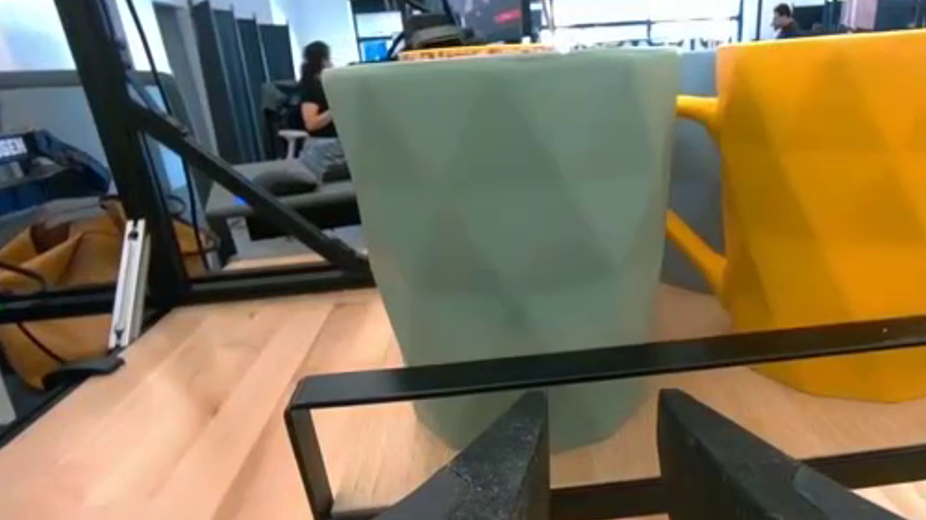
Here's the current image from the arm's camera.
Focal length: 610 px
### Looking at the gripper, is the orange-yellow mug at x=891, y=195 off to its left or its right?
The answer is right.

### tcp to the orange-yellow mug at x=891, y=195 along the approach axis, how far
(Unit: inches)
The orange-yellow mug at x=891, y=195: 2.9 in.

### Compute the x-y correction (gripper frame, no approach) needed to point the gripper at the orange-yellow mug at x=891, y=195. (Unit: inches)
Move the gripper 3.3 in right and 1.0 in up.

